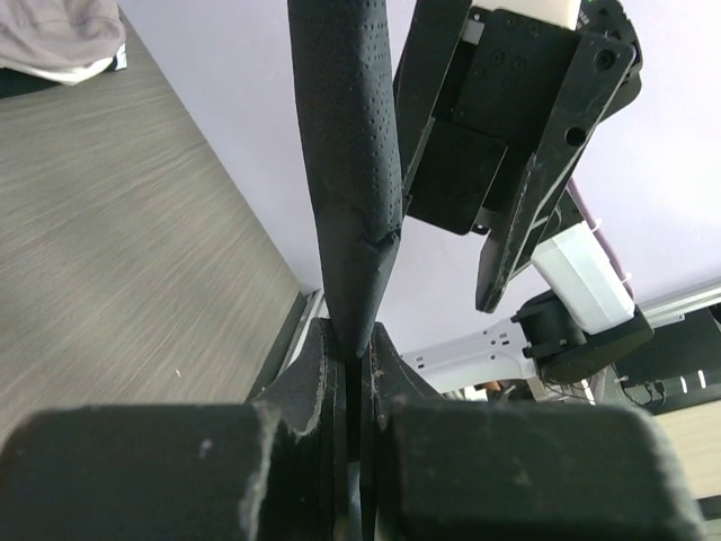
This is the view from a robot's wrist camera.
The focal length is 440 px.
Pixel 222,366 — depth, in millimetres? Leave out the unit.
550

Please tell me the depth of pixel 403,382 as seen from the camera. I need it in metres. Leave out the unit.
0.090

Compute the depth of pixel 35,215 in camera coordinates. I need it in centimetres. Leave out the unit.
40.2

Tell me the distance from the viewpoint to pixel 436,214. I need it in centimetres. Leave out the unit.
22.8

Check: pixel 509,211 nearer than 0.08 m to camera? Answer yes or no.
no

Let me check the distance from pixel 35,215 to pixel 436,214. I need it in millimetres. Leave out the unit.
381

